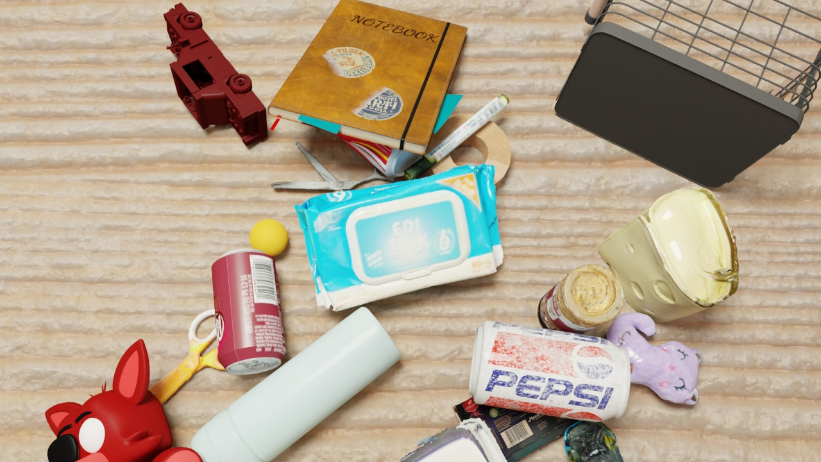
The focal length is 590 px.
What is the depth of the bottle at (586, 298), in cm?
57.5
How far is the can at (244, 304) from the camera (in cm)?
58.2
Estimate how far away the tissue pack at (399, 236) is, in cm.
60.0
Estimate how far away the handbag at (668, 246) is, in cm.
58.4
